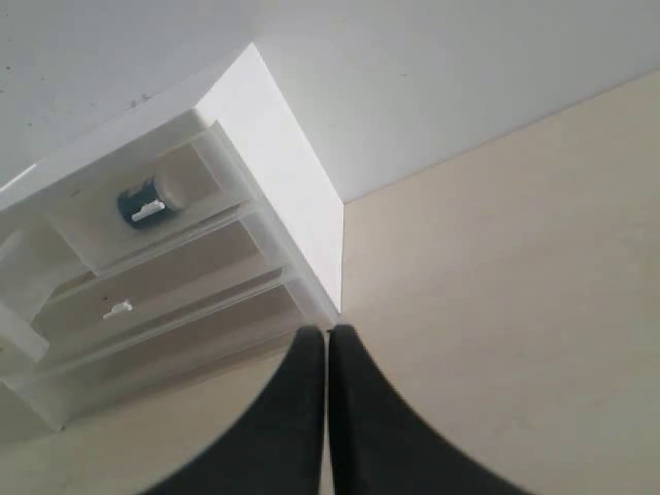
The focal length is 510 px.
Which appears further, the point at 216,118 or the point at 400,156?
the point at 400,156

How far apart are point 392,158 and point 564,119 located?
204 mm

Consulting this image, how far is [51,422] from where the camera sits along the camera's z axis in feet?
1.889

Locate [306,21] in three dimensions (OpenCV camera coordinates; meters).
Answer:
(-0.024, -0.227, 0.561)

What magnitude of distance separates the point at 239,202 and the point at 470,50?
1.067 ft

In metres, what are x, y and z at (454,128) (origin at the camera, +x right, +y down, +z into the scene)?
(0.153, -0.121, 0.621)

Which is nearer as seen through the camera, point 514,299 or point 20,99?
point 514,299

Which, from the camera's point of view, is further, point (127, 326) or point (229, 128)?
point (127, 326)

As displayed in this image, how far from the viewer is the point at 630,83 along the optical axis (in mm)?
593

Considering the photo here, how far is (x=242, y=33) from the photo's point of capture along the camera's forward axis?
571 mm

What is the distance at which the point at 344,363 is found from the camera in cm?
9.6

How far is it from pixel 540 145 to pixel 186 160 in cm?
39.4

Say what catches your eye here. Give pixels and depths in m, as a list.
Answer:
- bottle [145, 200]: 0.431 m

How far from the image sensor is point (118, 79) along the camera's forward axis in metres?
0.609

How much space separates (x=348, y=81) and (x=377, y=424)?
55.6 centimetres

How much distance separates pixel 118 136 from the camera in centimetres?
46.2

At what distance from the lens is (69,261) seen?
465mm

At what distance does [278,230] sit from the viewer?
445 mm
